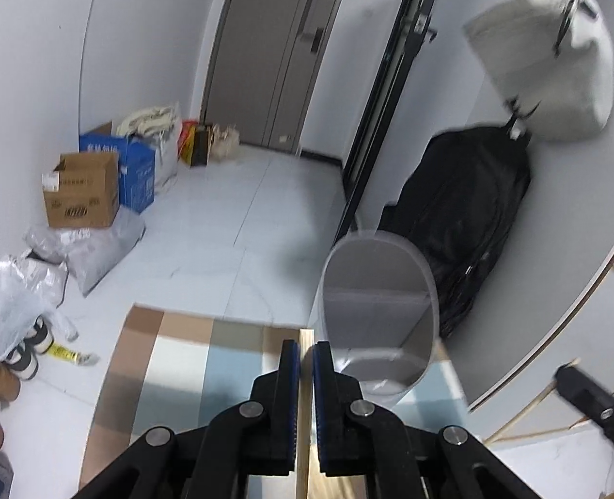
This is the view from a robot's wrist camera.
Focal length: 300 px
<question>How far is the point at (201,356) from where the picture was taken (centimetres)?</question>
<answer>approximately 30.5 cm</answer>
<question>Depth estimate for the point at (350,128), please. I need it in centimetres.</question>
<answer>approximately 228.5 cm</answer>
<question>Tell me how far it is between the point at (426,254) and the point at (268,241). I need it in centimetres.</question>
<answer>approximately 91.6 cm</answer>
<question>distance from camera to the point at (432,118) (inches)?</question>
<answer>approximately 33.8 in</answer>
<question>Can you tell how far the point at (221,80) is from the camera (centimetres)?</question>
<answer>approximately 208.8 cm</answer>
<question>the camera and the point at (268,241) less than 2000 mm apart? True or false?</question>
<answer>true</answer>
